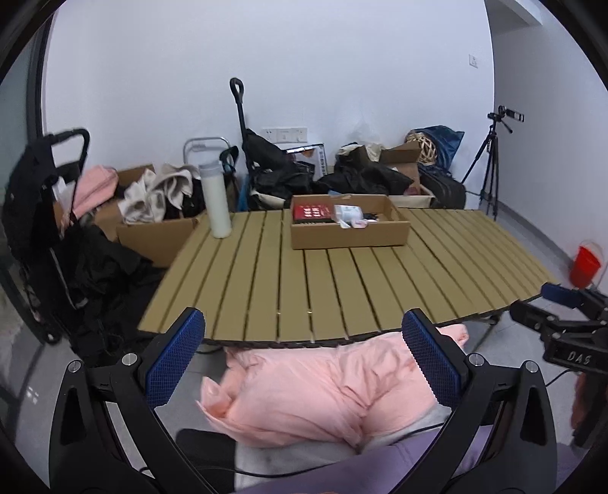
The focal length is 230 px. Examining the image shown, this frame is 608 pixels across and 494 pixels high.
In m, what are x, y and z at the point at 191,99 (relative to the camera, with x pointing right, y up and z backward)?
(-0.623, 0.802, -1.041)

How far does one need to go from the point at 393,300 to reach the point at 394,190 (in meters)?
0.54

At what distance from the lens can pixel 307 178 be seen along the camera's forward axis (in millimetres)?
895

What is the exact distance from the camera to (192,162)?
1.21m

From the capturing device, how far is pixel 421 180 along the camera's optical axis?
1005 millimetres

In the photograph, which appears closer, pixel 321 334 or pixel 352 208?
pixel 321 334

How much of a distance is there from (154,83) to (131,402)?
1.58 m

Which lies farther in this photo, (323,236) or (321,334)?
(323,236)

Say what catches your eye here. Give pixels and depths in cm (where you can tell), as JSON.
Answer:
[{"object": "black stroller", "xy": [42, 213]}, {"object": "red bucket", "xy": [585, 262]}, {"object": "pink jacket", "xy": [334, 391], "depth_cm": 26.5}, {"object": "open cardboard box", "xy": [350, 232], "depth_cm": 56.9}, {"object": "trolley handle", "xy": [238, 99], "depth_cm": 85.3}, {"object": "slatted table", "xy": [342, 281], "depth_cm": 48.7}]

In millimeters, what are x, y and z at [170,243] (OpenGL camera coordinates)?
(-490, -5, -777)

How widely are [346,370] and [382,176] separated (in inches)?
27.82

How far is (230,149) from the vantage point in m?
1.02

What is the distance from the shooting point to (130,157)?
115.0 centimetres

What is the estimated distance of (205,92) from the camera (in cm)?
103.1

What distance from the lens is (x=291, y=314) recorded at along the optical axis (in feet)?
1.37

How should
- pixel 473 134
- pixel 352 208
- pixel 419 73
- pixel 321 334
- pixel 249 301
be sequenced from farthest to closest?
pixel 473 134, pixel 419 73, pixel 352 208, pixel 249 301, pixel 321 334

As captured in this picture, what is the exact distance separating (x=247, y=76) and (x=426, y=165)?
109.8 centimetres

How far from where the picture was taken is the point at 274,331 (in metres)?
0.39
